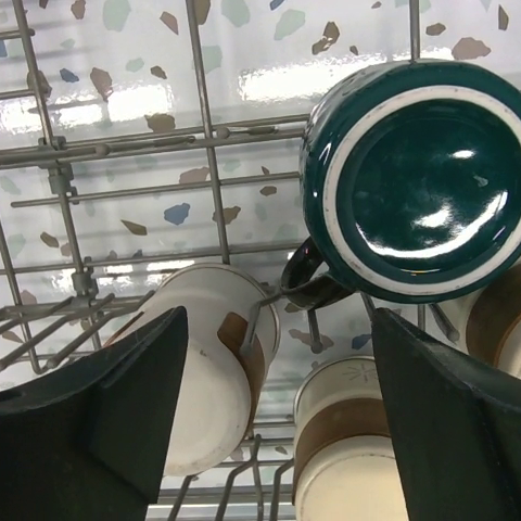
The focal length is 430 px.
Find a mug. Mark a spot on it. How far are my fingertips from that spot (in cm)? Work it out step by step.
Where the fingertips would meet: pixel (279, 318), depth ≈ 14.9 cm
Mug: pixel (424, 162), depth ≈ 13.7 cm
Ahead = object depth - fingertip depth = 13.7 - 14.9 = -1.2 cm
Right of the fingertips ≈ 4.7 cm
Down from the fingertips ≈ -5.2 cm
Total distance = √(ahead² + right² + down²) = √((-1.2)² + 4.7² + (-5.2)²) = 7.1 cm
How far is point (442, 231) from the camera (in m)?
0.143
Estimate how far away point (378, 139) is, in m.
0.133
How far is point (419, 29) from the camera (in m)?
0.237
